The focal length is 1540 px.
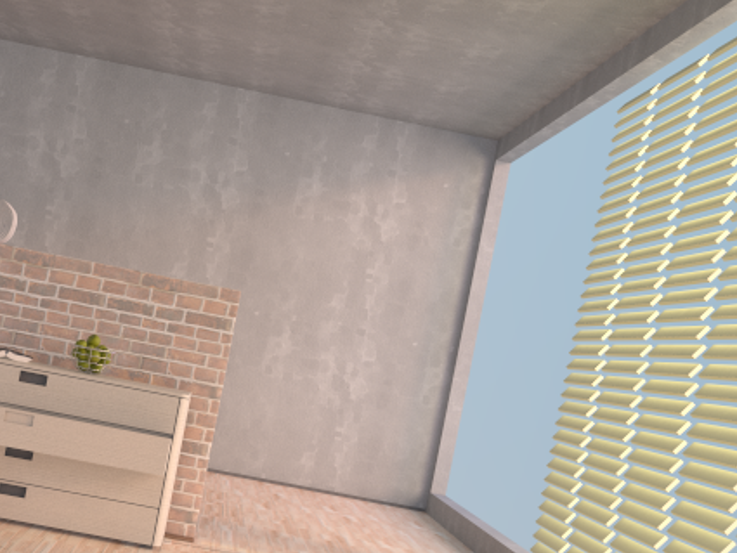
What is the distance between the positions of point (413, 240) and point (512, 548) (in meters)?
3.26

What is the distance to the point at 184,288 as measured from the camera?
630 cm

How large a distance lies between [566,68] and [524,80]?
49 cm

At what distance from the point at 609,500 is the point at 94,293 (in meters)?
2.22

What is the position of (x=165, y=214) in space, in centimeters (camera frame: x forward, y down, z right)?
(994, -40, -131)

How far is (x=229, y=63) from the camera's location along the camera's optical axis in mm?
9222

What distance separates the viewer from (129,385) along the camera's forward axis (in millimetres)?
5809

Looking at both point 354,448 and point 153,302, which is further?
point 354,448

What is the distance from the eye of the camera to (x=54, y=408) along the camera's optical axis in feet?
19.0

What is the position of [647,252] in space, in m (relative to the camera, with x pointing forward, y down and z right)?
(6.00, -0.09, 1.07)

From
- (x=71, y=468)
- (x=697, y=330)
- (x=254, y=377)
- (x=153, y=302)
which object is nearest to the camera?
(x=697, y=330)

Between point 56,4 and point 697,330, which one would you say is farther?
point 56,4

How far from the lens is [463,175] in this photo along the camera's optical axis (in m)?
10.1

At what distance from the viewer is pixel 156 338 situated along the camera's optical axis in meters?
6.28

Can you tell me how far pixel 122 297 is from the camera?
627 cm

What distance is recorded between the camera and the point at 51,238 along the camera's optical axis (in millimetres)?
9866

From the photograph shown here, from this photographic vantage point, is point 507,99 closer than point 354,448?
Yes

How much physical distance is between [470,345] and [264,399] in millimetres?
1383

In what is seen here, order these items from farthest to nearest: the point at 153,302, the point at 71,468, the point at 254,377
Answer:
1. the point at 254,377
2. the point at 153,302
3. the point at 71,468

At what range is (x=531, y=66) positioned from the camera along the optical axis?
777 centimetres

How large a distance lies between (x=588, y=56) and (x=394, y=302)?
310cm

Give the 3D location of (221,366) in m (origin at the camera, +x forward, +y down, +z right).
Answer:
(6.30, 0.37, -0.61)

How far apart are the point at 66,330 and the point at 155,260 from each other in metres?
3.69
